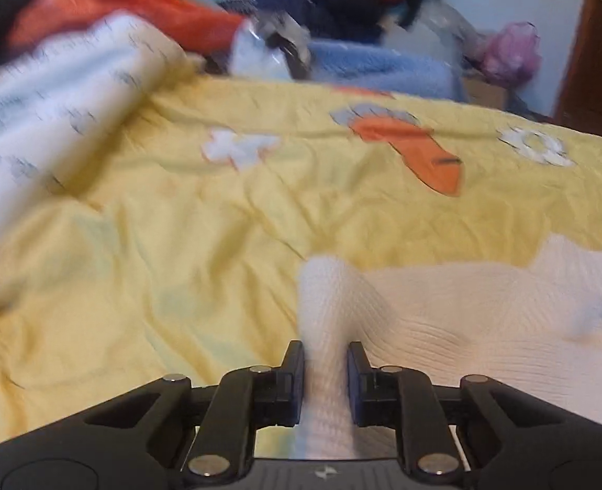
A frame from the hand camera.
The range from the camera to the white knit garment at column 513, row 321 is 0.19 metres.
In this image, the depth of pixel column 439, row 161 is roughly 0.31 metres.
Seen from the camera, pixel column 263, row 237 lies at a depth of 0.24 metres.
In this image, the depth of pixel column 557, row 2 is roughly 1.42 metres.
